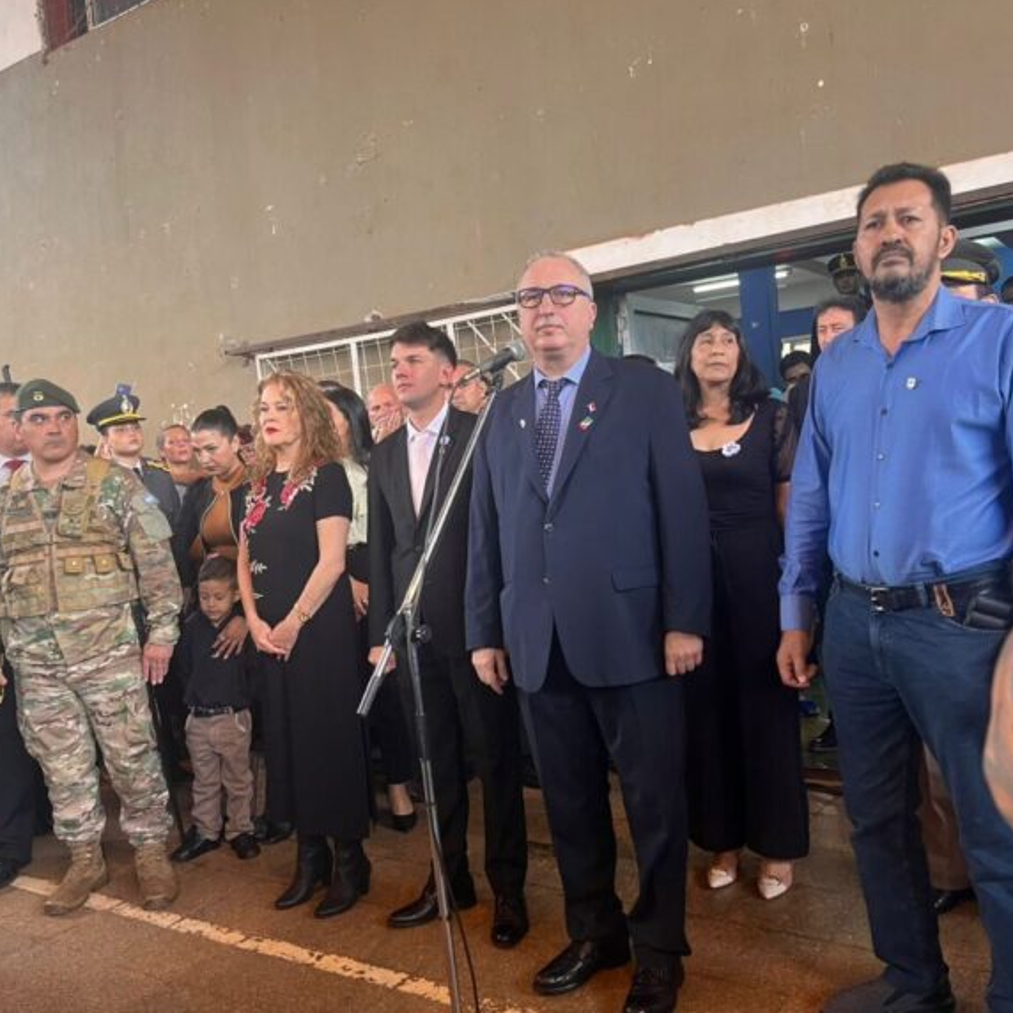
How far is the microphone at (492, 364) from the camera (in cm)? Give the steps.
Edges: (456, 384), (524, 357)
Physical size across the line of sight ≈ 18.2 cm
Size in pixels = √((524 − 456)² + (384 − 357)²) = 73 px
Focal length ≈ 1010 px
Distance from the camera = focal length × physical size / size in pixels = 1010 × 18.2 / 73 = 251.8 cm
